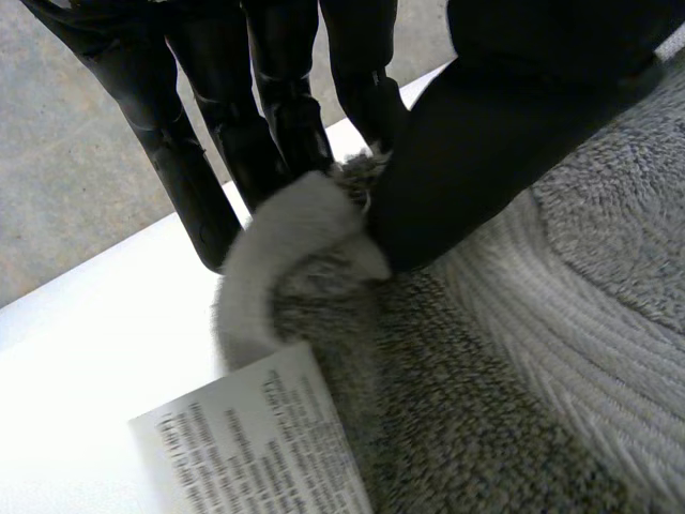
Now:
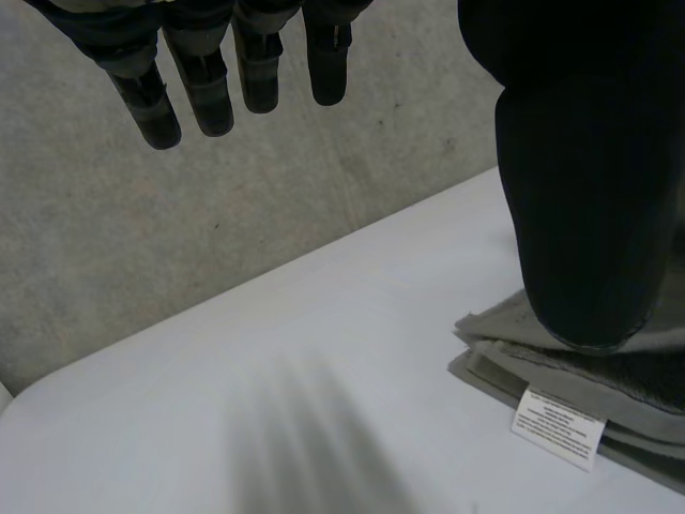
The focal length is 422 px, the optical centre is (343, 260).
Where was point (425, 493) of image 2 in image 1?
out of view
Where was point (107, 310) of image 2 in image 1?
[61, 220]
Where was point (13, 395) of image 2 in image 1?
out of view
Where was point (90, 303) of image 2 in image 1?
[35, 212]
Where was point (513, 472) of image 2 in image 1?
out of view
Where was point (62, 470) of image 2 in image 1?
out of view
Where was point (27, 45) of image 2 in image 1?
out of view
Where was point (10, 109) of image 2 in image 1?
out of view
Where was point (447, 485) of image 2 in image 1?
out of view
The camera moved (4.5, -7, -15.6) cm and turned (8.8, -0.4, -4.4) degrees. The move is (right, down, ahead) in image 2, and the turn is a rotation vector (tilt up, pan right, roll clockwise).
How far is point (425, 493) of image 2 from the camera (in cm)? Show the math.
Same point in image 1: out of view, so can't triangulate
Depth by eye ≈ 23.6 cm
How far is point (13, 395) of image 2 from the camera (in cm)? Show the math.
Same point in image 1: out of view, so can't triangulate
Depth by eye ≈ 59.2 cm
